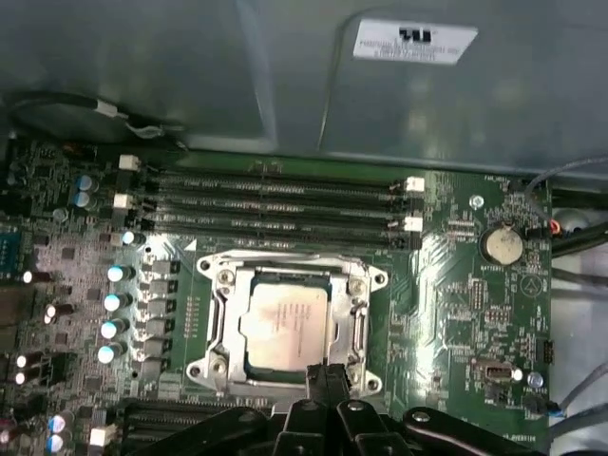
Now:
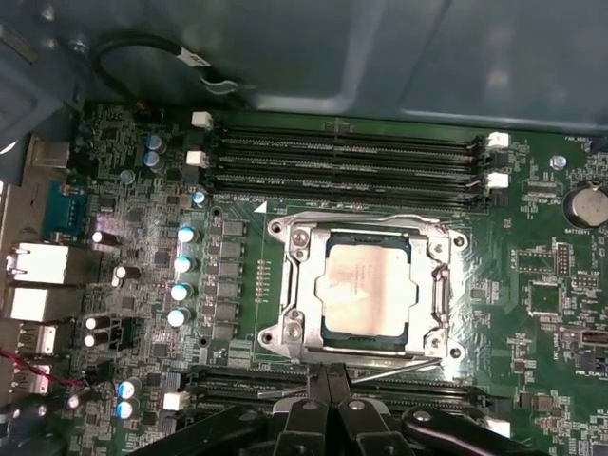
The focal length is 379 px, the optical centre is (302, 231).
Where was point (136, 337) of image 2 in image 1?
[69, 372]
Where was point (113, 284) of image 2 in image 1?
[45, 321]
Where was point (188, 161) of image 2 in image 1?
[115, 204]
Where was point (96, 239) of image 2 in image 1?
[27, 280]
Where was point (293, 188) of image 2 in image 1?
[221, 227]
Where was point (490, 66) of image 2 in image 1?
[394, 125]
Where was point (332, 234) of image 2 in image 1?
[256, 273]
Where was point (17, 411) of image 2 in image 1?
out of view
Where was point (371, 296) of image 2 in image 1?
[292, 333]
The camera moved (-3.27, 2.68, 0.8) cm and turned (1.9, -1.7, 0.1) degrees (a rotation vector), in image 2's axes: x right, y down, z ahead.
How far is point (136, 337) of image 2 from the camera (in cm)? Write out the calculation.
Match in image 1: (69, 372)
Lens distortion: small
Corrected for the turn = (69, 372) rotated by (-1.9, 1.7, -0.1) degrees = (82, 384)
Shift in x = 82 - 136 = -54 px
Pixels from centre = 82 - 302 = -220 px
Depth = (focal length * move right - pixels from centre * move ahead) / shift = (379 * (-3.27) - (-220) * 0.8) / (-54) = (-1239.33 - (-176)) / (-54) = -1063.33 / (-54) = 19.7 cm
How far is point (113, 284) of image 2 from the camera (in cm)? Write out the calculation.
Match in image 1: (45, 321)
Lens distortion: small
Corrected for the turn = (45, 321) rotated by (-1.9, 1.7, -0.1) degrees = (59, 333)
Shift in x = 59 - 113 = -54 px
Pixels from centre = 59 - 302 = -243 px
Depth = (focal length * move right - pixels from centre * move ahead) / shift = (379 * (-3.27) - (-243) * 0.8) / (-54) = (-1239.33 - (-194.4)) / (-54) = -1044.93 / (-54) = 19.4 cm
